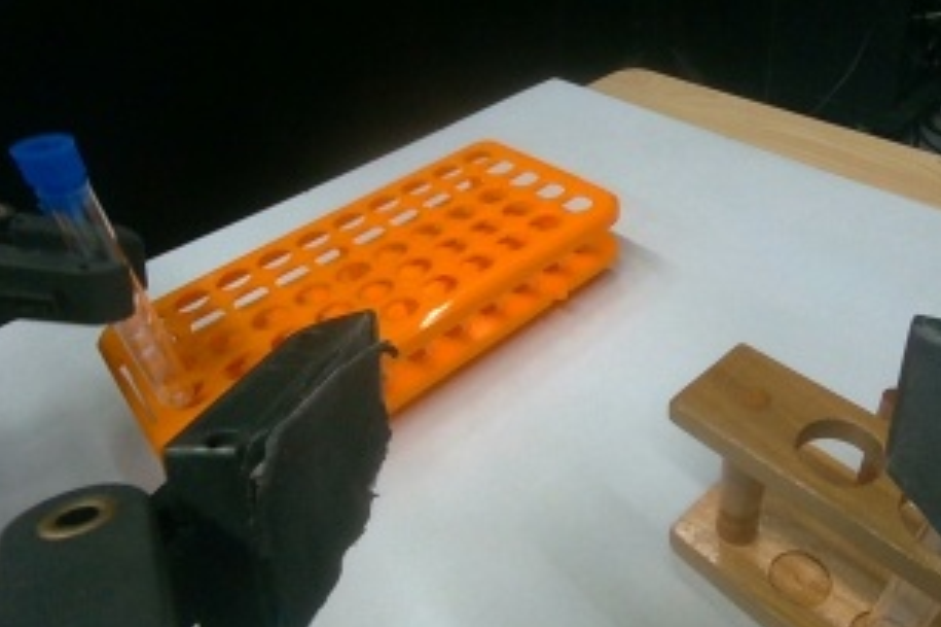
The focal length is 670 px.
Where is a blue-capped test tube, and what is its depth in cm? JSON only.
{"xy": [44, 155], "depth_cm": 20.6}
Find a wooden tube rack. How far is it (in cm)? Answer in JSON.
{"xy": [800, 535], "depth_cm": 23.6}
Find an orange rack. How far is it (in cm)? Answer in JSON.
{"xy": [473, 242], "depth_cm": 34.1}
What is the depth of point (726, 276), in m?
0.374
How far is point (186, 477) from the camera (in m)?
0.062
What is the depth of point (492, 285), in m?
0.318
